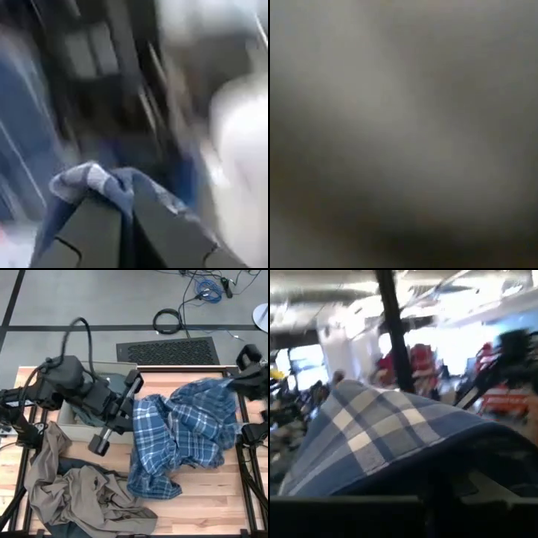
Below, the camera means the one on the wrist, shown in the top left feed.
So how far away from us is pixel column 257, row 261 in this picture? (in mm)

About 2231mm

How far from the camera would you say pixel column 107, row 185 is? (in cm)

About 9.6cm

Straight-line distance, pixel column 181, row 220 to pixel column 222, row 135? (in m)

About 1.939m

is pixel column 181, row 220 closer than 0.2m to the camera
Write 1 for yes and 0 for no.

1

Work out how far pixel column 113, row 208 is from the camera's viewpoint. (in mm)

About 91mm

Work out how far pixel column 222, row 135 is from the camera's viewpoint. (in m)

About 1.992m

